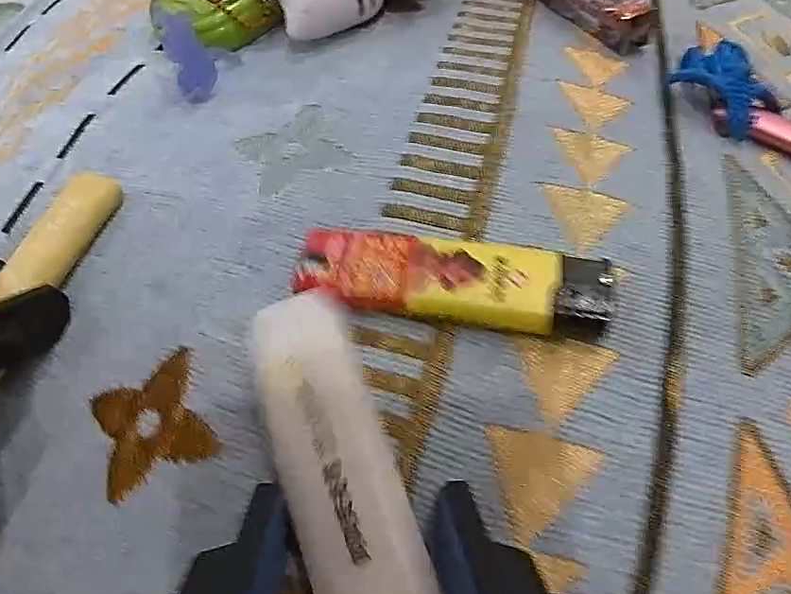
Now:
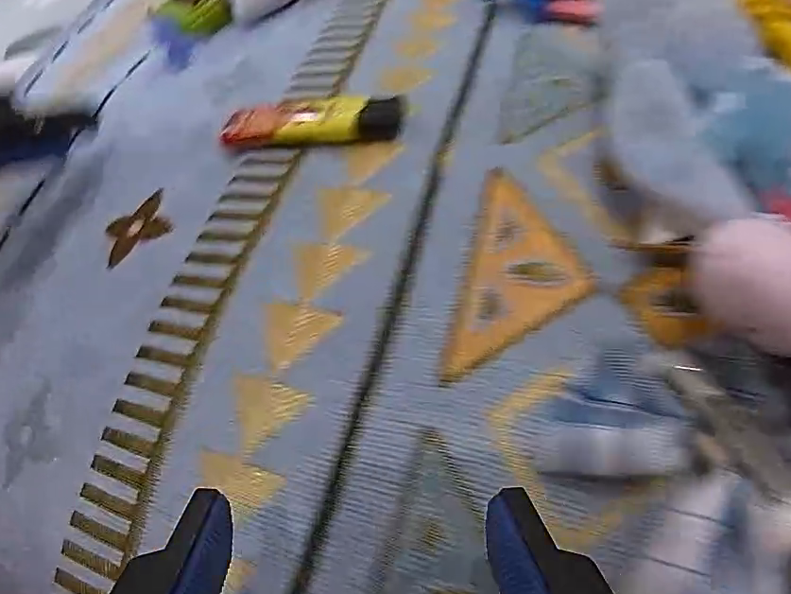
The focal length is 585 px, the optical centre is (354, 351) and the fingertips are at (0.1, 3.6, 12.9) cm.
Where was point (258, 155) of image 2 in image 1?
[369, 326]
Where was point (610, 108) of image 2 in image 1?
out of view
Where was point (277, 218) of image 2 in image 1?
[433, 475]
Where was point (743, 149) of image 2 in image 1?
out of view
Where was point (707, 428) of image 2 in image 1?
out of view
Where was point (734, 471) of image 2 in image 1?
out of view
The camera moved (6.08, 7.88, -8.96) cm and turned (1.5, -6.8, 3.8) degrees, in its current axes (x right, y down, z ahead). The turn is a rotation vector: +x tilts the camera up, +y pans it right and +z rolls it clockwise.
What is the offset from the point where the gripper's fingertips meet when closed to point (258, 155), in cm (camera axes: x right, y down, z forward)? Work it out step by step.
Same point in image 1: (369, 326)
Lens distortion: small
With the camera's turn undone = (369, 326) rotated by (-1.5, 6.8, -3.8) degrees = (438, 338)
Disparity in y = 338 - 155 = 183 px
Pixels from centre = 338 - 351 = -13 px
Depth = (focal length * move down - pixels from centre * move ahead) / disparity = (585 * 7.88 - (-13) * (-8.96)) / 183 = (4609.8 - 116.48) / 183 = 4493.32 / 183 = 24.6 cm
Right of the camera ~ -4.3 cm
Down from the camera ~ -8.6 cm
Offset = (right, down, depth) - fingertips = (-4.3, -8.6, 24.6) - (0.1, 3.6, 12.9) = (-4.4, -12.2, 11.7) cm
Between the fingers? no
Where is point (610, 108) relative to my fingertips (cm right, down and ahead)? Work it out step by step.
Same point in image 1: out of view, so can't triangulate
Depth ~ 16.4 cm
Right of the camera ~ 8.3 cm
Down from the camera ~ -7.8 cm
Offset = (right, down, depth) - fingertips = (8.3, -7.8, 16.4) - (0.1, 3.6, 12.9) = (8.2, -11.4, 3.5) cm
Between the fingers? no
